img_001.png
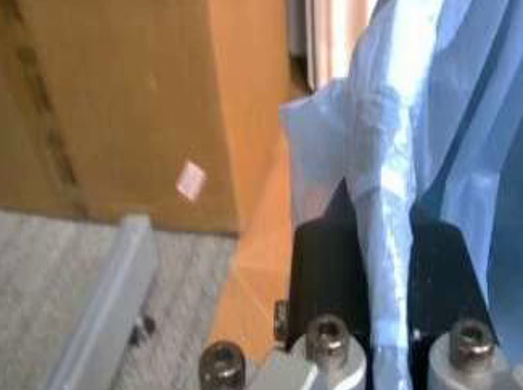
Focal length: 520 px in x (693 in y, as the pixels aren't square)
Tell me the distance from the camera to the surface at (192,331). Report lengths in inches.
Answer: Maybe 27.3 inches.
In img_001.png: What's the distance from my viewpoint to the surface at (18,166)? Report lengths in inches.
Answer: About 32.8 inches from the camera.
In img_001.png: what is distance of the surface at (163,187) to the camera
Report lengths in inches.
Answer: Roughly 30.6 inches from the viewpoint.
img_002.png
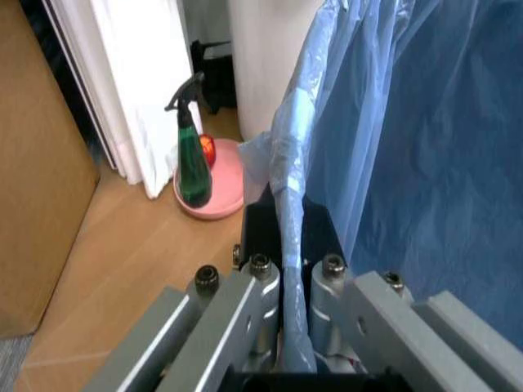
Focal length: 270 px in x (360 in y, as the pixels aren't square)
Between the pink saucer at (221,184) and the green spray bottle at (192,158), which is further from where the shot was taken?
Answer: Looks like the pink saucer.
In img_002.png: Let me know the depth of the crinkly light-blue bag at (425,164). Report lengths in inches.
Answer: Roughly 7.9 inches.
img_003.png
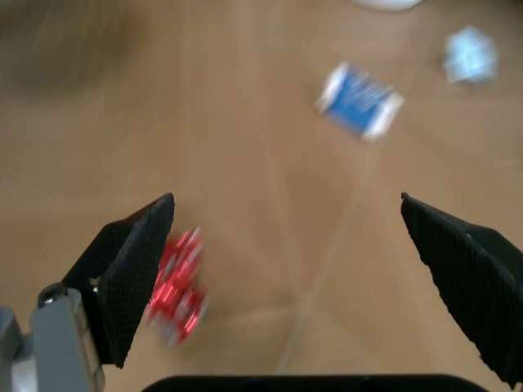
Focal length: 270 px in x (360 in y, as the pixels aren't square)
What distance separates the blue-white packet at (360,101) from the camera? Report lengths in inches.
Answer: It's 18.4 inches away.
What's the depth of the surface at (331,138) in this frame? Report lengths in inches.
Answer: Close to 19.2 inches.
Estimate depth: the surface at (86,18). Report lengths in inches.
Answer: Roughly 23.2 inches from the viewpoint.
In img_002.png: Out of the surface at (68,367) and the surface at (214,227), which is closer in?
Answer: The surface at (68,367), it seems.
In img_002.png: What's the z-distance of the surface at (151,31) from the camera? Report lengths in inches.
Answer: Close to 20.8 inches.
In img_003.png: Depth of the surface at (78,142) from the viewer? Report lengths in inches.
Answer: 16.5 inches.
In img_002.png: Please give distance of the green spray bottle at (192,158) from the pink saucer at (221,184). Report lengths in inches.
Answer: 4.4 inches or so.
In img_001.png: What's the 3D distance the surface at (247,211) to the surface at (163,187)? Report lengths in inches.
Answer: Estimated: 4.9 inches.
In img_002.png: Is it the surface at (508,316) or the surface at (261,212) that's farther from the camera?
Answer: The surface at (508,316) is deeper.
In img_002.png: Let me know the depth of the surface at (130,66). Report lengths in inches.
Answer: Roughly 20.6 inches from the viewpoint.
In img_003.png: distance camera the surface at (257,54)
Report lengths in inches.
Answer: Around 23.2 inches.
